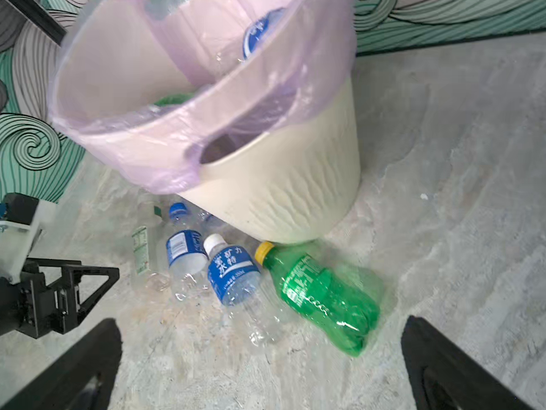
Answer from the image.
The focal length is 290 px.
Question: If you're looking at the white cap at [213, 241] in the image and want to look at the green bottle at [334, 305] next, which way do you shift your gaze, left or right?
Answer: right

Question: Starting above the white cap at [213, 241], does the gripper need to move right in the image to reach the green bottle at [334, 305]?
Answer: yes

